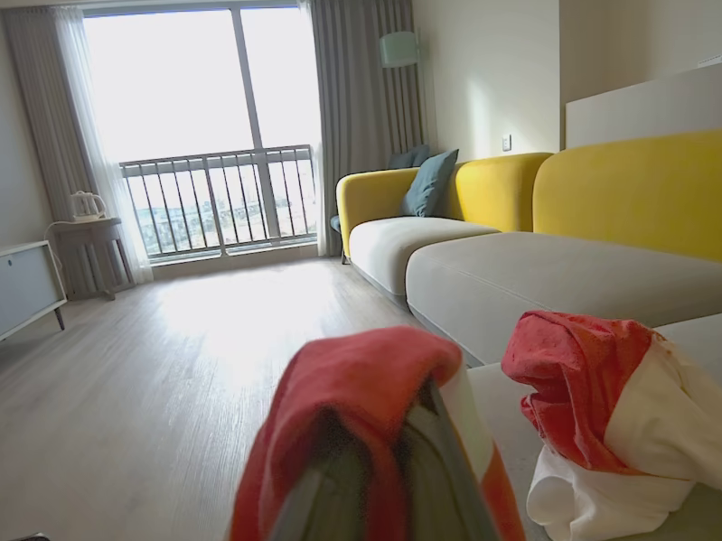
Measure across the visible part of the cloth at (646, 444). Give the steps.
Physical size ≈ 13.9 cm
Opposite edges: (627, 321), (659, 525)
Apparent size = √((659 - 627)² + (525 - 321)²) = 206 px
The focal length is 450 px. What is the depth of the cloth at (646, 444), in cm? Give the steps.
Distance = focal length × physical size / apparent size = 450 × 13.9 / 206 = 30.4 cm
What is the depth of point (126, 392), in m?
1.590
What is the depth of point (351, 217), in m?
3.050
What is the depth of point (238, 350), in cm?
186.0
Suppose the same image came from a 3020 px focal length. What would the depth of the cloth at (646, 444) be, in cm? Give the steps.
Distance = focal length × physical size / apparent size = 3020 × 13.9 / 206 = 203.8 cm
